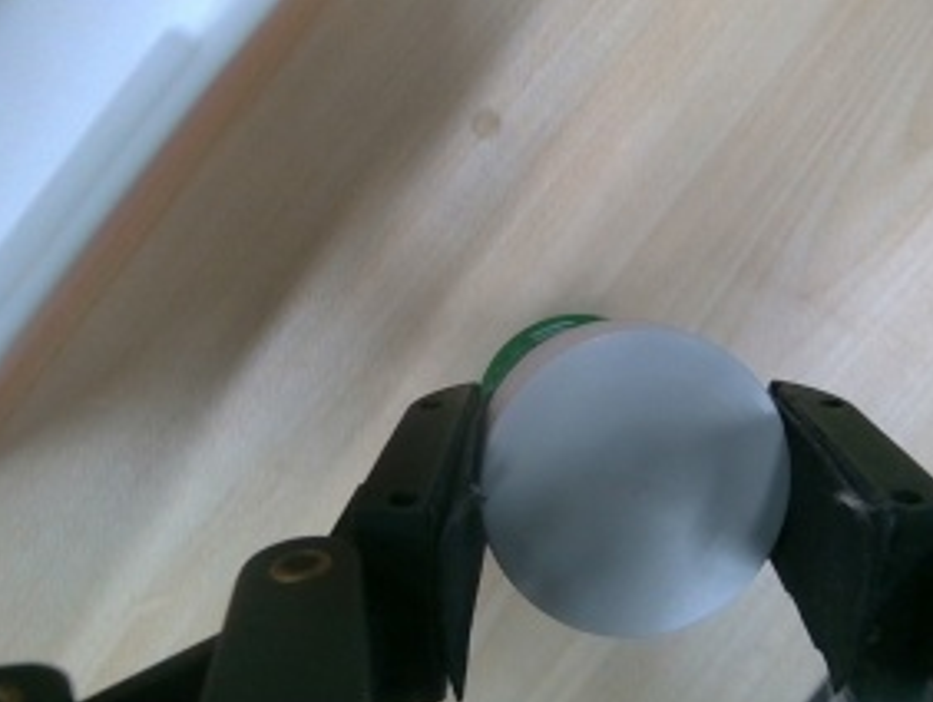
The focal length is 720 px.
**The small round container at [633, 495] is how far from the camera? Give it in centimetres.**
Its depth is about 9.0 cm.

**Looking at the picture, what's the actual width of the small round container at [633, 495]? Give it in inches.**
Somewhere near 1.6 in.

